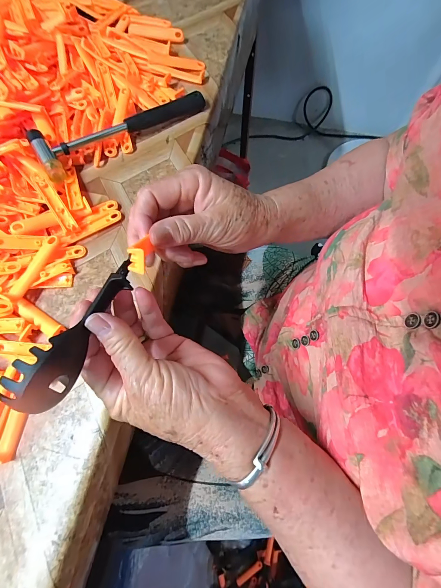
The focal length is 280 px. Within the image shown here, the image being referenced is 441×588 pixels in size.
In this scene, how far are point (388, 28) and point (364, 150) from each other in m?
1.524

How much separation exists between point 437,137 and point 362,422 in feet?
0.647

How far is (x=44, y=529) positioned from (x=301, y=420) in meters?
0.231

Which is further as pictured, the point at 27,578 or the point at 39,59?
the point at 39,59

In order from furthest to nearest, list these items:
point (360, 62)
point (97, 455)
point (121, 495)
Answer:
1. point (360, 62)
2. point (121, 495)
3. point (97, 455)

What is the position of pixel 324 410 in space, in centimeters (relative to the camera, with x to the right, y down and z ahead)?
(8.9, 9.9, 23.7)

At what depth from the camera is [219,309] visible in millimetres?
466

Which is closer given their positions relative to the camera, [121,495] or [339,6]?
[121,495]

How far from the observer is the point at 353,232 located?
0.856 feet

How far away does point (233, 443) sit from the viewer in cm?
18.0

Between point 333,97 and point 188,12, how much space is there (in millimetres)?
1225

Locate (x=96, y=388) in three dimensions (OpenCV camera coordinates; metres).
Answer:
(-0.087, 0.066, 0.198)

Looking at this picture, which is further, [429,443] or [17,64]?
[17,64]

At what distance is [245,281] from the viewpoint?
0.445 metres

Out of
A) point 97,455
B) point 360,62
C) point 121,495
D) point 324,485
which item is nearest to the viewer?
point 324,485

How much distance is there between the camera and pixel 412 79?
145.6 centimetres

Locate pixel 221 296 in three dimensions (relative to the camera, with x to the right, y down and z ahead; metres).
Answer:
(0.002, 0.005, 0.458)

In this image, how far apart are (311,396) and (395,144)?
0.268m

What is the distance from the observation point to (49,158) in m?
0.305

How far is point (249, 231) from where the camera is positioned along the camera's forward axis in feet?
0.754

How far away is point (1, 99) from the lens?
313 mm

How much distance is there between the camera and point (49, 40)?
14.37 inches

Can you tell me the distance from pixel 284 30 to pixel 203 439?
146.2cm
